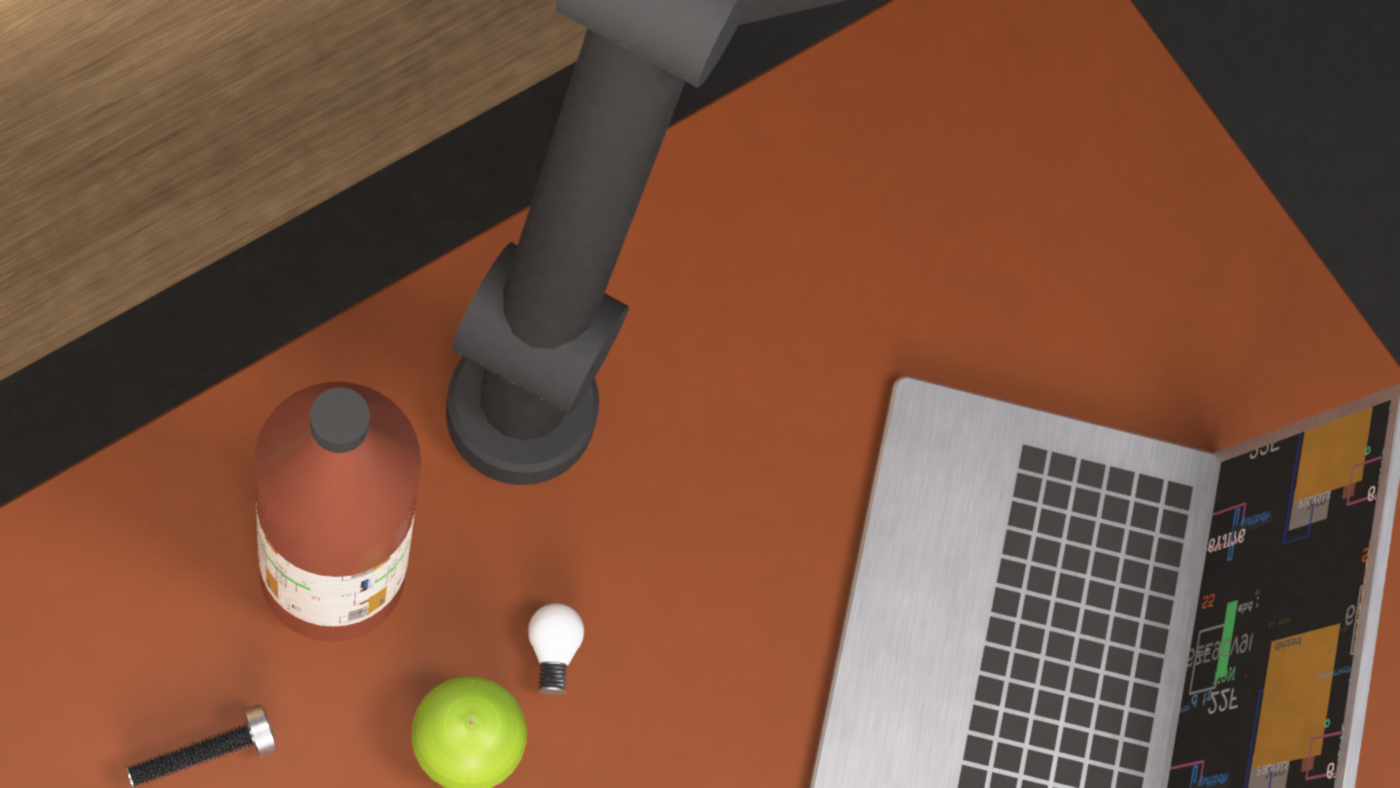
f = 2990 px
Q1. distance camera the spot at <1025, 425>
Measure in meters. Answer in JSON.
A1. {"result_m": 1.88}

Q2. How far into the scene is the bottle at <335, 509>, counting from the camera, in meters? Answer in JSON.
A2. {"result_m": 1.56}

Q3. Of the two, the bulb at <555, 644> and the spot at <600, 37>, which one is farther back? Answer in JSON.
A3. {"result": "bulb at <555, 644>"}

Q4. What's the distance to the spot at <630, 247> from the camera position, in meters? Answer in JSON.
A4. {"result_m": 1.90}

